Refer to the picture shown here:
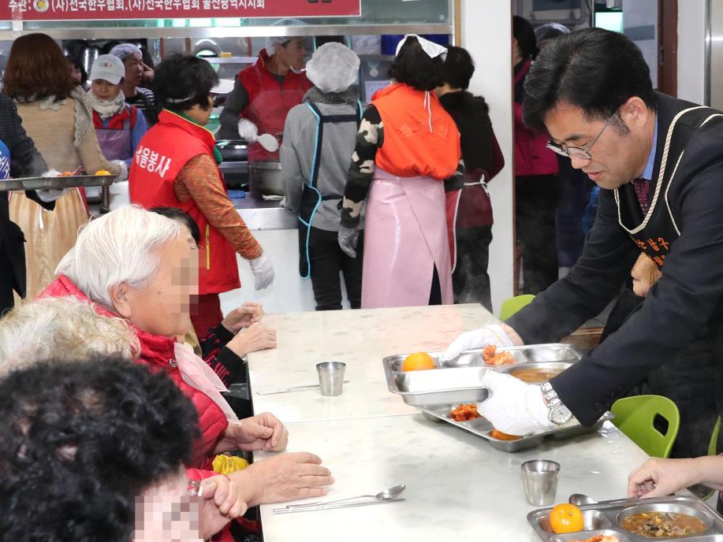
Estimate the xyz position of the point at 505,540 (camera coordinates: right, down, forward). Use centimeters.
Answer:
(25, 46, 180)

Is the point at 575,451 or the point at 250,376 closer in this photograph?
the point at 575,451

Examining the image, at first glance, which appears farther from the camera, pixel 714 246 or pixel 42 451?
pixel 714 246

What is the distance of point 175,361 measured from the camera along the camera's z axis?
7.63ft

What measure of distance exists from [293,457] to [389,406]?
55cm

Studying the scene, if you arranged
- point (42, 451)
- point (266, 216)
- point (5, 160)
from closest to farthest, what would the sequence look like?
1. point (42, 451)
2. point (5, 160)
3. point (266, 216)

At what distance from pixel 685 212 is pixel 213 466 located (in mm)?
1132

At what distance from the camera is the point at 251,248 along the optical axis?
4.22 meters

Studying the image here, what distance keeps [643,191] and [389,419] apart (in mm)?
798

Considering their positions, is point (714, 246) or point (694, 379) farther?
point (694, 379)

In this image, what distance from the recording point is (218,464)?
2.26 metres

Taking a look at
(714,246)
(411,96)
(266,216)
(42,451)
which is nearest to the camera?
(42,451)

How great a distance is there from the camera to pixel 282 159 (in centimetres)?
503

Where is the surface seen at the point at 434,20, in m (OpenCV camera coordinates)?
(0.38, -1.29, 5.48)

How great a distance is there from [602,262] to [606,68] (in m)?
0.76

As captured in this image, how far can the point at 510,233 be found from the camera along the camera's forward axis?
5.62m

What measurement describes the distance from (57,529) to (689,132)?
5.34ft

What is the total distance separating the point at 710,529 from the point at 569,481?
0.37m

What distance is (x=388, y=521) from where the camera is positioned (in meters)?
1.91

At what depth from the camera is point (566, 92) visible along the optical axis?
2.11m

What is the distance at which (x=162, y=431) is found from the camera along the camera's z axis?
1111 mm

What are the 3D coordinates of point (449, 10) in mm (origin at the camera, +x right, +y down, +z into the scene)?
(452, -1342, 5466)

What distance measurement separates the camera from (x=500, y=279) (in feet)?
18.5
